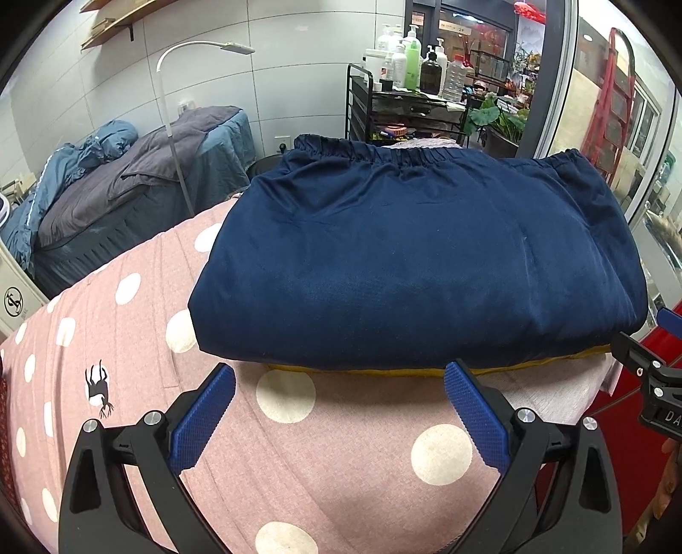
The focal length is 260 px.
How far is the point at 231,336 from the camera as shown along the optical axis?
0.655 feet

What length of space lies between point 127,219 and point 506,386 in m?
1.11

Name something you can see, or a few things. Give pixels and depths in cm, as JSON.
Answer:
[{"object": "polka-dot covered desk", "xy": [299, 448], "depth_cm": 23.3}, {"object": "navy garment", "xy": [418, 264], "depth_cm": 19.3}]

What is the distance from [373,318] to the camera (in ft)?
0.59

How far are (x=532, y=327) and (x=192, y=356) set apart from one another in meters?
0.38

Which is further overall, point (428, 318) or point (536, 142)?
point (536, 142)

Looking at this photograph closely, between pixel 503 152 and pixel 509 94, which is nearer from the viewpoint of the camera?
pixel 503 152

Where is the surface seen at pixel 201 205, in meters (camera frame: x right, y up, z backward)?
(-0.476, 0.269, -0.779)

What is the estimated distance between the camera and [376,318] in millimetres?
180

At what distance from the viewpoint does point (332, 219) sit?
24.9 cm

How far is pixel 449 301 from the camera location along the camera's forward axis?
6.94 inches

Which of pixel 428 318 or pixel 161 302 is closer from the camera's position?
pixel 428 318

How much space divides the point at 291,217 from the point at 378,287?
12.1 centimetres

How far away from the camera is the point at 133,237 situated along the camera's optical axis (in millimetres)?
744

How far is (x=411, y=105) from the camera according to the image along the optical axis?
2.194 feet

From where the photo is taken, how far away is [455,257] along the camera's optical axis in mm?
194

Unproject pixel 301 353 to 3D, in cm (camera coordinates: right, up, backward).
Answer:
(-2.9, -5.3, -19.0)

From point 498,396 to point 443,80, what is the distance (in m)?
0.98
